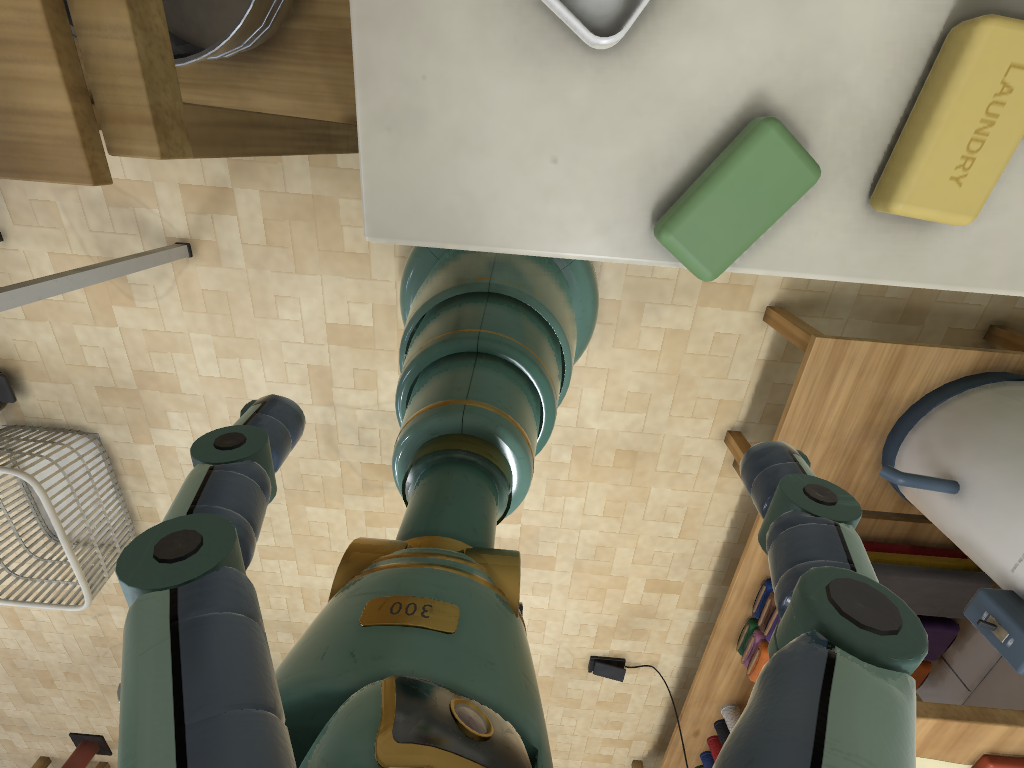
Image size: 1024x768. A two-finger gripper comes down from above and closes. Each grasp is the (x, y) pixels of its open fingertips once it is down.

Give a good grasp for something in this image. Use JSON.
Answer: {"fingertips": [[687, 161], [761, 239]]}

